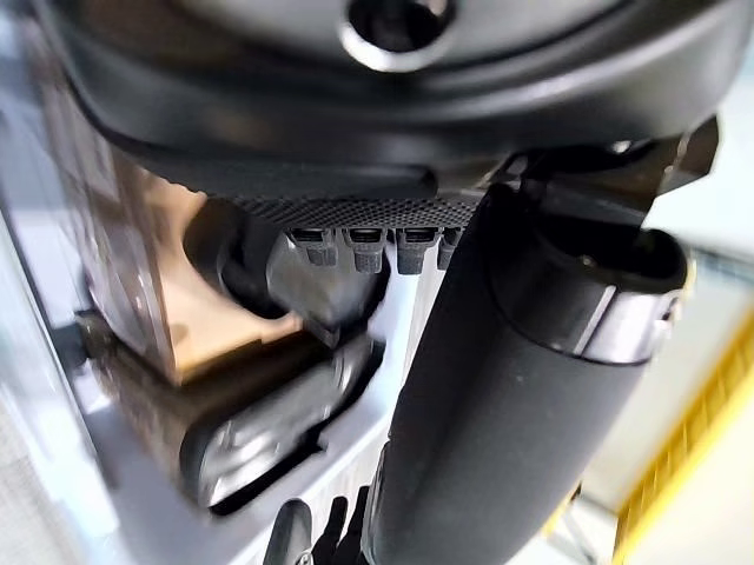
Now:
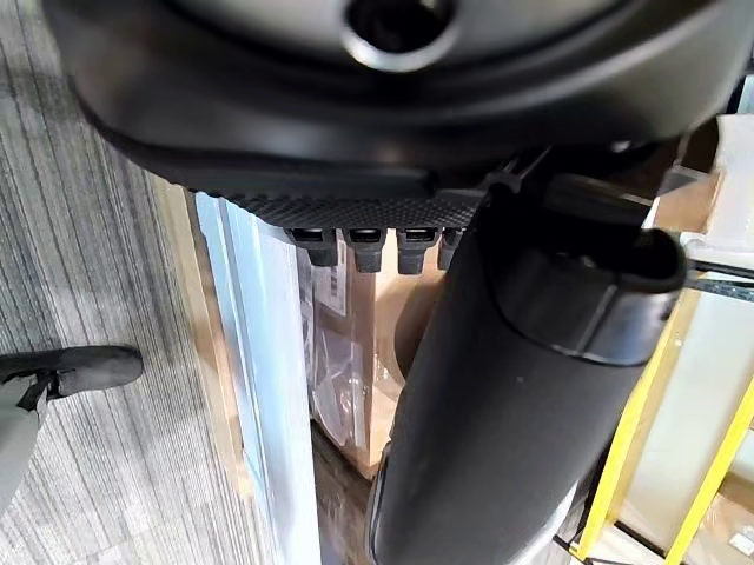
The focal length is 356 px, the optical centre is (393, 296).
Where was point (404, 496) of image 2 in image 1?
on the gripper
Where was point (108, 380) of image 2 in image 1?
out of view
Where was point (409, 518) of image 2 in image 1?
on the gripper
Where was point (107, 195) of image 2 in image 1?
out of view
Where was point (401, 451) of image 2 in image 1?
on the gripper
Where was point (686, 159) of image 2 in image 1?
on the gripper
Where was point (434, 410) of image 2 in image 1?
on the gripper
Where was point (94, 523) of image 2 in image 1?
out of view
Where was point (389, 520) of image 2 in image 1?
on the gripper
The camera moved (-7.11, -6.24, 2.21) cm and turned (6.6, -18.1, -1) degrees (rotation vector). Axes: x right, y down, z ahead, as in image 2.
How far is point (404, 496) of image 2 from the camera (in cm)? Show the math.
Match in image 1: it moves with the camera, so can't triangulate
Estimated depth: about 7.8 cm
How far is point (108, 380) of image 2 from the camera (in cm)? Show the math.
Match in image 1: out of view, so can't triangulate
Estimated depth: about 56.5 cm
